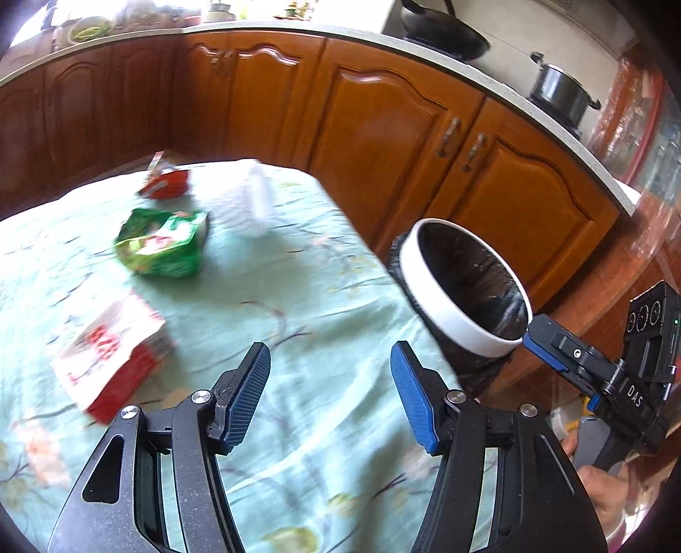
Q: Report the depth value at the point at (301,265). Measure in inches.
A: 9.5 inches from the camera.
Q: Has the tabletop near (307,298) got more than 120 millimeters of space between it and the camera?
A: yes
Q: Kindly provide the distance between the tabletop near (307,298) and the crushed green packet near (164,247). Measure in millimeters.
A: Looks like 121 millimeters.
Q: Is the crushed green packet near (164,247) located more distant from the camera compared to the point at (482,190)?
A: no
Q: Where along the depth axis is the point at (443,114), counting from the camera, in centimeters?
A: It's about 47.2 centimeters away.
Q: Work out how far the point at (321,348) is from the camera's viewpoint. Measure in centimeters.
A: That's 19.0 centimeters.
